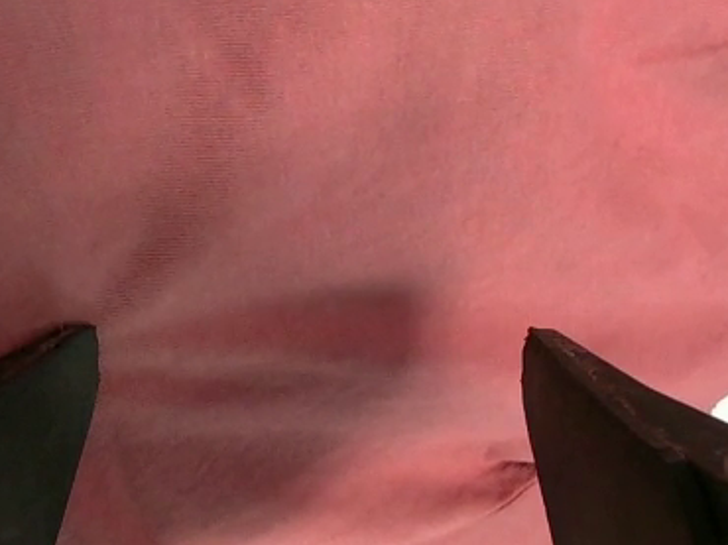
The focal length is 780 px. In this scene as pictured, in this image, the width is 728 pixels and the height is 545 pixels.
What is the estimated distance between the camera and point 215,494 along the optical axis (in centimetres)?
18.2

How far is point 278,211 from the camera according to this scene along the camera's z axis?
153 mm

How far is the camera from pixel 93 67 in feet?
0.405

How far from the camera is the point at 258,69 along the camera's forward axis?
0.137 m

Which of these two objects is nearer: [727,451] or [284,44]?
[727,451]

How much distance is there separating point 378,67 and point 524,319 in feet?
0.275

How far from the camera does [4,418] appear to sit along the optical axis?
4.30 inches

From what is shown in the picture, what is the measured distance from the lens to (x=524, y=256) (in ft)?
0.626

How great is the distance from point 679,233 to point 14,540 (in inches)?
7.08

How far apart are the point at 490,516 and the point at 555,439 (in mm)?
123

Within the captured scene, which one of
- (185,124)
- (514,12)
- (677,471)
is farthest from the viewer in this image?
(514,12)

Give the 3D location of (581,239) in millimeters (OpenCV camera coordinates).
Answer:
(55, -9, 198)

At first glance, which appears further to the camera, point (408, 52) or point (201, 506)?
point (201, 506)

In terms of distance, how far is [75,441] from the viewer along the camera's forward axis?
0.139m

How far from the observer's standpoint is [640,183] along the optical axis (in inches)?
7.83

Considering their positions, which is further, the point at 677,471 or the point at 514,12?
the point at 514,12

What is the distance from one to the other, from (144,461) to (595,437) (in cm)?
10.1

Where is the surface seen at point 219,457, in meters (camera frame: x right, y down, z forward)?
(-0.033, 0.042, 0.177)

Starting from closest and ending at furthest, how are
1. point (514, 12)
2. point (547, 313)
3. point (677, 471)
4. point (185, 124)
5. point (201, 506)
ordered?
1. point (677, 471)
2. point (185, 124)
3. point (514, 12)
4. point (201, 506)
5. point (547, 313)

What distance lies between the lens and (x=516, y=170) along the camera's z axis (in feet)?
0.580

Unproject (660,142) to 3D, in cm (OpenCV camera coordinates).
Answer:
(7.4, -3.3, 19.6)

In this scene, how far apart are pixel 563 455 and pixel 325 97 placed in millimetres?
76

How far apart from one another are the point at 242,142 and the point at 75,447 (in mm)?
64
